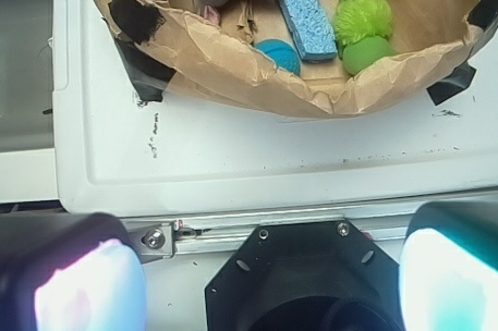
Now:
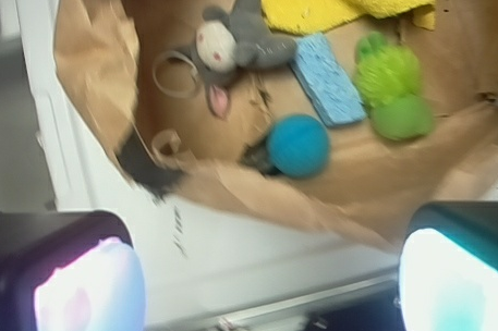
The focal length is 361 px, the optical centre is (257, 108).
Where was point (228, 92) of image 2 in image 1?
[220, 15]
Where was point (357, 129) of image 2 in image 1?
[329, 68]
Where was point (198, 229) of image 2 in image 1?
[173, 135]
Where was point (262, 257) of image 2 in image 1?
[224, 170]
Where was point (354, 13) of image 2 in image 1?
out of view
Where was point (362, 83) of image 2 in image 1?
[337, 21]
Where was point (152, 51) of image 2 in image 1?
out of view
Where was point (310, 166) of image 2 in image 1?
hidden
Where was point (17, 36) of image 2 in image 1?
out of view
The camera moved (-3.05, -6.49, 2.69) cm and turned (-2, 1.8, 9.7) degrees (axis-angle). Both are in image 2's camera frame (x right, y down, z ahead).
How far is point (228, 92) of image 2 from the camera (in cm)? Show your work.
In image 1: (220, 15)
Lens distortion: small
Without the rotation = (220, 15) rotated by (2, -1.8, -9.7) degrees = (192, 10)
Disparity in y = 10 − 92 = -82 px
Pixels from centre = 10 − 108 = -98 px
Depth = (focal length × move down − pixels from centre × move ahead) ÷ disparity = (361 × (-6.49) − (-98) × 2.69) ÷ (-82) = (-2342.89 − (-263.62)) ÷ (-82) = -2079.27 ÷ (-82) = 25.4 cm
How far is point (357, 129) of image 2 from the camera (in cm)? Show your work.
In image 1: (329, 68)
Lens distortion: small
Without the rotation = (329, 68) rotated by (2, -1.8, -9.7) degrees = (309, 45)
Disparity in y = 45 − 129 = -84 px
Pixels from centre = 45 − 108 = -63 px
Depth = (focal length × move down − pixels from centre × move ahead) ÷ disparity = (361 × (-6.49) − (-63) × 2.69) ÷ (-84) = (-2342.89 − (-169.47)) ÷ (-84) = -2173.42 ÷ (-84) = 25.9 cm
